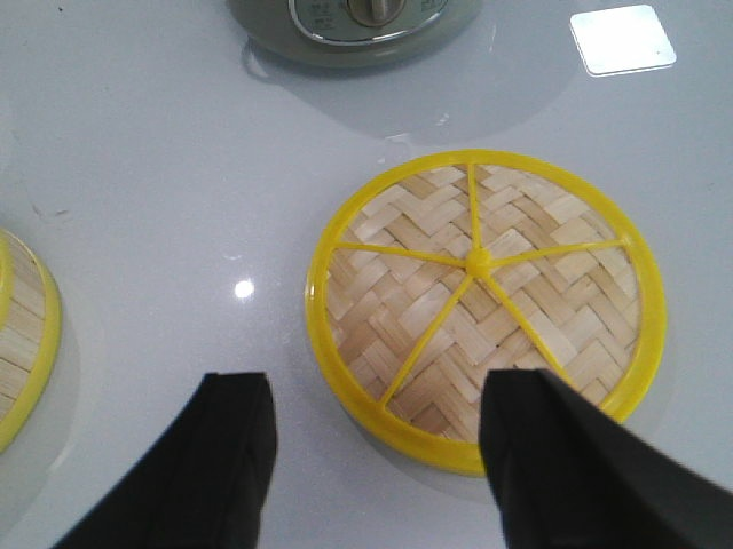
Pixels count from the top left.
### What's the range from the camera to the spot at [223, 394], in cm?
10.3 centimetres

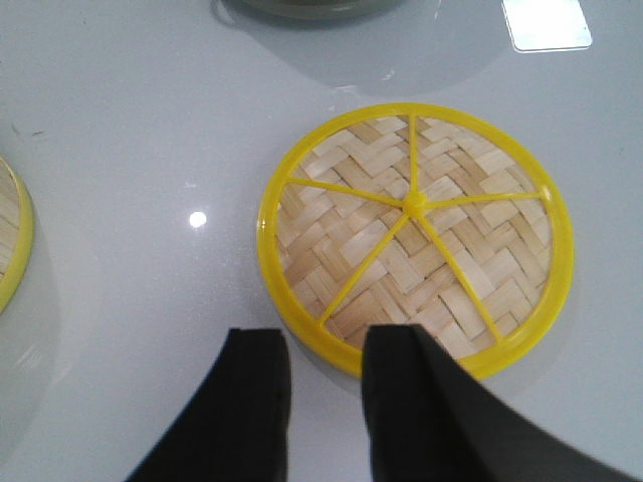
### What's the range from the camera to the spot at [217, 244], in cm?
37.3 centimetres

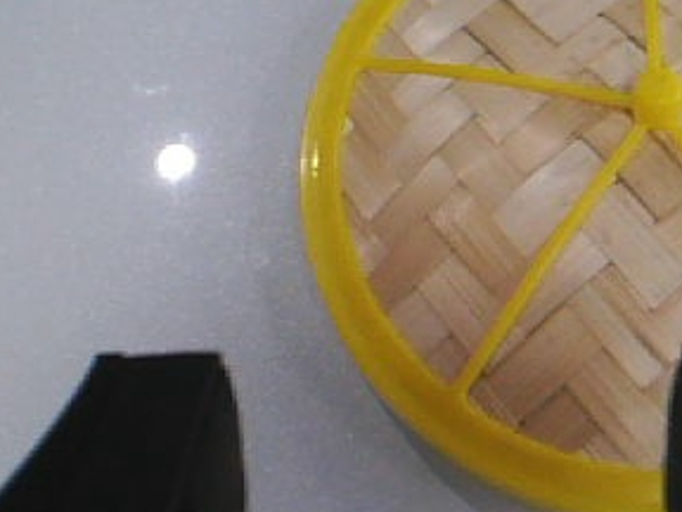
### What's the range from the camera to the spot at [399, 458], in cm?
34.6 centimetres

